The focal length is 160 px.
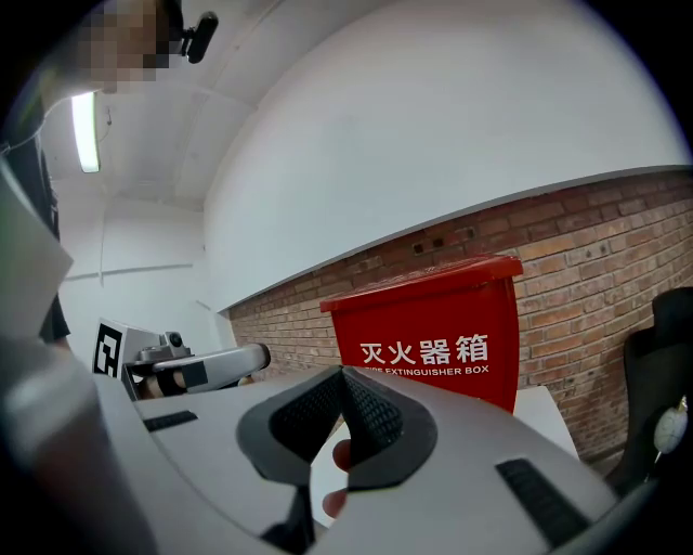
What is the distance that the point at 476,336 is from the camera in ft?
0.630

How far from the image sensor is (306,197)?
2.328 ft

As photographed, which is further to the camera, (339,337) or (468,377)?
(339,337)

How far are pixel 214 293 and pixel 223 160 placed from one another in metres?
1.627

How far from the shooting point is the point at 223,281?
1.464m

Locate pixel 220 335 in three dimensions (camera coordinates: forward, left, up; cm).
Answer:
(177.5, 164.4, -73.1)

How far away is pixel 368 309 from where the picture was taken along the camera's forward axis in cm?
29.0

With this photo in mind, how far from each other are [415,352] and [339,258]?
50.3cm

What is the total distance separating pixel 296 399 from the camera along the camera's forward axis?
73 mm

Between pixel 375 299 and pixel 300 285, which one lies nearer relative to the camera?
pixel 375 299

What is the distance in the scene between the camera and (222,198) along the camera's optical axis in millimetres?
1404

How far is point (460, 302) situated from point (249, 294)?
127.7 cm

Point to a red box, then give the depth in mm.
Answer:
(439, 335), 224 mm

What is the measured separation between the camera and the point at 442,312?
0.219 meters

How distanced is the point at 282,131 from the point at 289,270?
89.9 centimetres

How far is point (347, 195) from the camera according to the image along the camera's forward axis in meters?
0.593

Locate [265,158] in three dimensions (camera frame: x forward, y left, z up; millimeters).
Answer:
(897, 544, 817)
